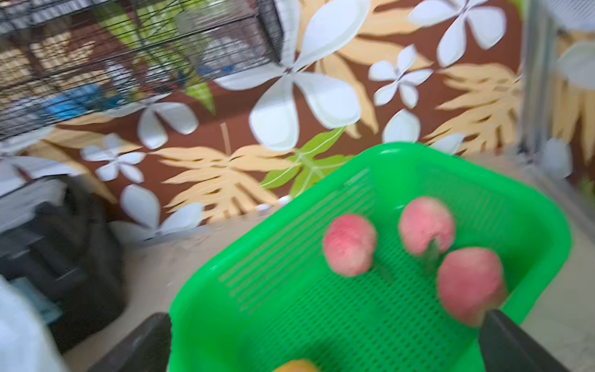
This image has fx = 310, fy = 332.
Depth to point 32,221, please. 432 mm
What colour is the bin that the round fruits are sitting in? The bin is bright green.
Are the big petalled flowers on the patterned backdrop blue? No, they're white.
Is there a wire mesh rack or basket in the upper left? Yes, a dark wire mesh one is visible there.
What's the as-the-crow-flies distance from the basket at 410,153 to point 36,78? 561 mm
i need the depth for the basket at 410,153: 427 mm
